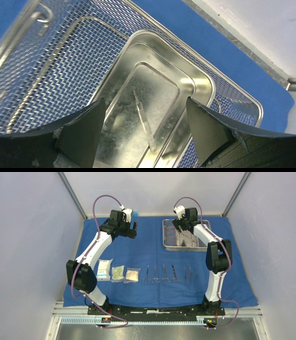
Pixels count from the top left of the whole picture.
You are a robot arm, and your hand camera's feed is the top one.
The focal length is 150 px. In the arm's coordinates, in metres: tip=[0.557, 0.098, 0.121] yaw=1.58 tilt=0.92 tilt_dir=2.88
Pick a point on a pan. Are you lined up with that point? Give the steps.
Pan: at (115, 116)
Going straight down, the gripper lands at: (126, 94)
Error right in the image ≈ -0.016 m
Error up in the image ≈ -0.034 m
Image right, in the arm's axes = (cos(yaw), sin(yaw)) = (cos(1.58), sin(1.58)) = (-0.009, 1.000)
Image up, in the arm's axes = (-sin(yaw), cos(yaw)) = (-1.000, -0.009)
Move = error right × image right + error up × image up = -0.016 × (-0.009, 1.000) + (-0.034) × (-1.000, -0.009) = (0.034, -0.016) m
Goal = tip + move = (0.557, 0.098) + (0.034, -0.016) = (0.591, 0.082) m
Length of the move = √(0.034² + (-0.016)²) = 0.038 m
Lined up (within 0.02 m)? 0.038 ≥ 0.02, so no
